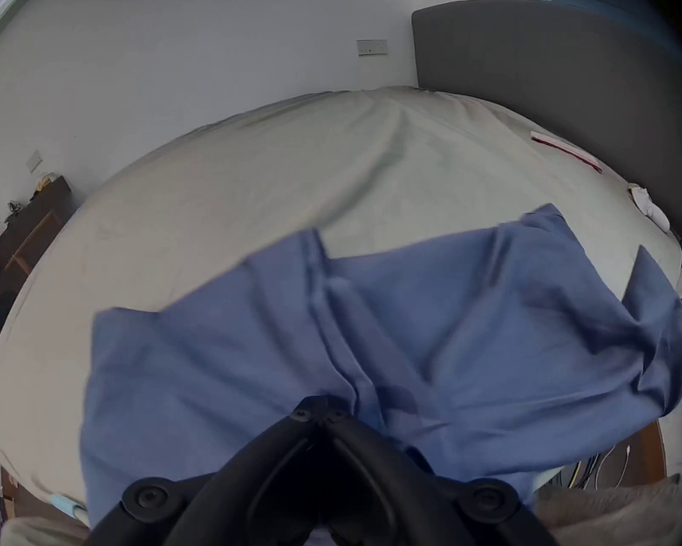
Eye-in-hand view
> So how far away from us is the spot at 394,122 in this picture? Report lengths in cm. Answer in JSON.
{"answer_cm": 48.2}
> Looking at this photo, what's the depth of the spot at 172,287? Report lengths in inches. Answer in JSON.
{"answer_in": 7.8}
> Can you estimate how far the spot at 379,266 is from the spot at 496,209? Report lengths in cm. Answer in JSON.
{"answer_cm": 17.2}
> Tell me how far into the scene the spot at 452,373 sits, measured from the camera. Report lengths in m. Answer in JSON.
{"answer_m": 0.115}
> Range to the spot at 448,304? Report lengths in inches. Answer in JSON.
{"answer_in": 5.6}
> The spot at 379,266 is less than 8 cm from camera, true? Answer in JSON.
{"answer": false}
